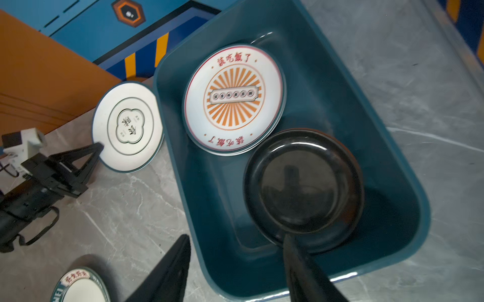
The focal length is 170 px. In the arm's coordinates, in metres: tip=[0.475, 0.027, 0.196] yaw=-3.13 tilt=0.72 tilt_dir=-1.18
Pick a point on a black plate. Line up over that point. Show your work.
Black plate: pixel (303, 180)
Going straight down, the gripper lands at: (271, 208)
Offset right in the picture ≈ 0.044 m
Offset up in the picture ≈ 0.036 m
Picture right, in the arm's axes = (cos(yaw), sin(yaw)) = (cos(-3.13), sin(-3.13)) = (-1.000, -0.012)
Picture up, in the arm's axes = (-sin(yaw), cos(yaw)) = (0.012, -1.000)
Move = offset right × picture right + offset up × picture up = 0.044 × (-1.000, -0.012) + 0.036 × (0.012, -1.000) = (-0.044, -0.037) m
Target = tip + move = (0.475, 0.027) + (-0.044, -0.037) = (0.431, -0.010) m
Length of the move = √((-0.044)² + (-0.037)²) = 0.057 m
Lined up already (within 0.02 m)? 0.057 ≥ 0.02, so no
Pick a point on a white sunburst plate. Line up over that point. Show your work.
White sunburst plate: pixel (234, 102)
Going straight down, the gripper lands at: (271, 208)
Offset right in the picture ≈ -0.058 m
Offset up in the picture ≈ 0.160 m
Picture right, in the arm's axes = (cos(yaw), sin(yaw)) = (cos(-3.13), sin(-3.13)) = (-1.000, -0.012)
Picture up, in the arm's axes = (-sin(yaw), cos(yaw)) = (0.012, -1.000)
Move = offset right × picture right + offset up × picture up = -0.058 × (-1.000, -0.012) + 0.160 × (0.012, -1.000) = (0.060, -0.159) m
Target = tip + move = (0.475, 0.027) + (0.060, -0.159) = (0.535, -0.132) m
Length of the move = √(0.060² + (-0.159)²) = 0.170 m
Lined up already (within 0.02 m)? 0.170 ≥ 0.02, so no
